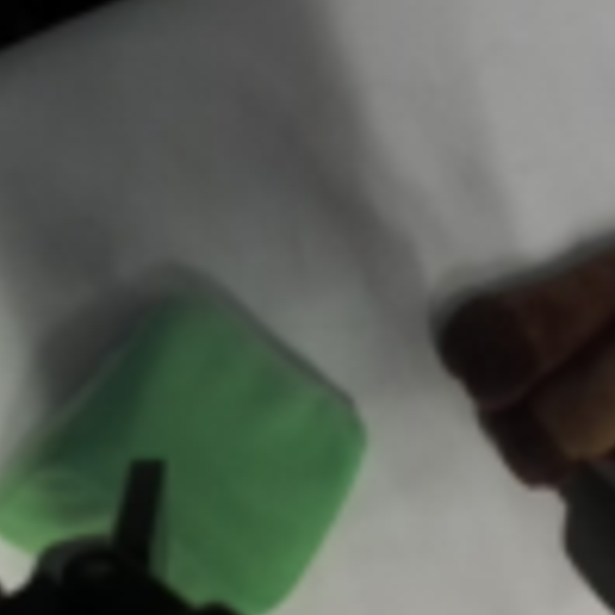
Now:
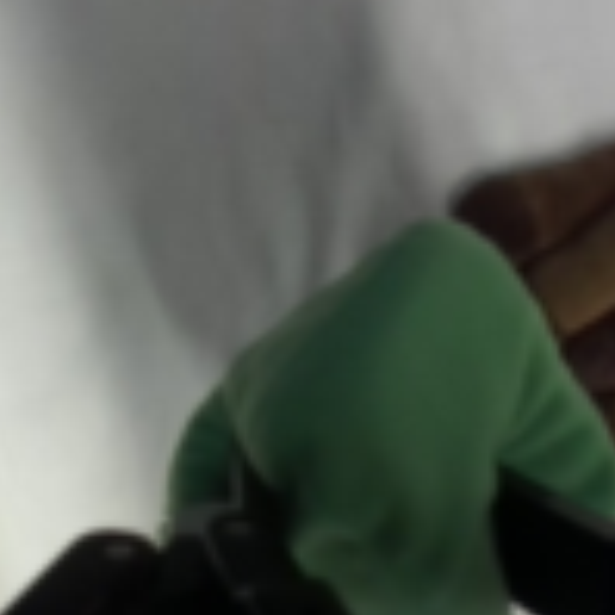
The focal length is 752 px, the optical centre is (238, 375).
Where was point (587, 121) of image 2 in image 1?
[576, 222]
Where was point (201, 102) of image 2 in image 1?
[146, 244]
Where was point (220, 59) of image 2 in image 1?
[162, 195]
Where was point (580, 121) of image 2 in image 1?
[569, 223]
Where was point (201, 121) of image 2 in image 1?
[149, 265]
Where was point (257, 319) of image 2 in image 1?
hidden
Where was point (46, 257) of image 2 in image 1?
out of view
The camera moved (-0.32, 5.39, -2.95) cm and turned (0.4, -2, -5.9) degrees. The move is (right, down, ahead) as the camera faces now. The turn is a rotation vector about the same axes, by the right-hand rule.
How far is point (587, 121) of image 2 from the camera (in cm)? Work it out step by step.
Same point in image 1: (576, 222)
Lens distortion: small
Corrected for the turn = (576, 222) rotated by (-0.4, 2, 5.9) degrees = (622, 262)
Parallax in y = 262 - 121 = 141 px
Pixels from centre = 262 - 375 = -113 px
Depth = (focal length * move down - pixels from centre * move ahead) / parallax = (752 * 5.39 - (-113) * (-2.95)) / 141 = (4053.28 - 333.35) / 141 = 3719.93 / 141 = 26.4 cm
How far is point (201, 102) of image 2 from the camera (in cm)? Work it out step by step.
Same point in image 1: (146, 244)
Lens distortion: small
Corrected for the turn = (146, 244) rotated by (-0.4, 2, 5.9) degrees = (186, 242)
Parallax in y = 242 - 102 = 140 px
Pixels from centre = 242 - 375 = -133 px
Depth = (focal length * move down - pixels from centre * move ahead) / parallax = (752 * 5.39 - (-133) * (-2.95)) / 140 = (4053.28 - 392.35) / 140 = 3660.93 / 140 = 26.1 cm
